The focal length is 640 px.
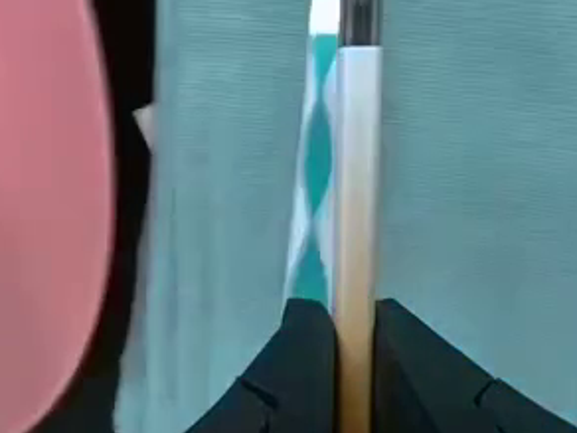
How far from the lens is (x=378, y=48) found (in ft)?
0.309

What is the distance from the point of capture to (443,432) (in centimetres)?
6.5

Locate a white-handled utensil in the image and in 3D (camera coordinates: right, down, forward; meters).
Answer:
[356,169], at (0.010, -0.007, 0.093)

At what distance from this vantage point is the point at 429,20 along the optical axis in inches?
4.43

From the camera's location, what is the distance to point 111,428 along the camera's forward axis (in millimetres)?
189

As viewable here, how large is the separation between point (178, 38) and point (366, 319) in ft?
0.238

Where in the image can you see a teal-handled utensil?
[315, 169]

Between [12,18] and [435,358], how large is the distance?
0.114 m

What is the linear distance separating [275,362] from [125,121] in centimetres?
8.4

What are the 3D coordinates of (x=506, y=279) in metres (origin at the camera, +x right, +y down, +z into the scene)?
(0.043, 0.012, 0.124)

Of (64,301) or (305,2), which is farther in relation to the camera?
(64,301)

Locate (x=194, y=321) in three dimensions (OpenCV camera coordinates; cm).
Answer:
(-2.3, 2.6, 16.2)

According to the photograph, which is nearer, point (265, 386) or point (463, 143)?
point (265, 386)

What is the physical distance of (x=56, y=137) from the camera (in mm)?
145

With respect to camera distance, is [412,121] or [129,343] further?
[129,343]

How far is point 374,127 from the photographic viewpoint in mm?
93

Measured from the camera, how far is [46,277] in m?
0.162

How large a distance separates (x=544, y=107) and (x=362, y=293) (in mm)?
48

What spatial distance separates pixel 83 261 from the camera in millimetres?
155
